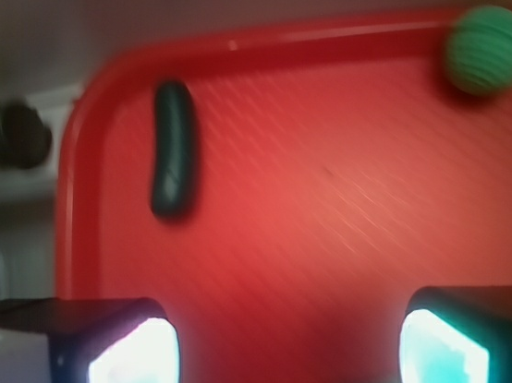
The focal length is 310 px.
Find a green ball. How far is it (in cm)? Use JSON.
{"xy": [490, 48], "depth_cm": 12.9}
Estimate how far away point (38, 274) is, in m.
0.18
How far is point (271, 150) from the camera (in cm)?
16.7
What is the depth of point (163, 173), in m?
0.15
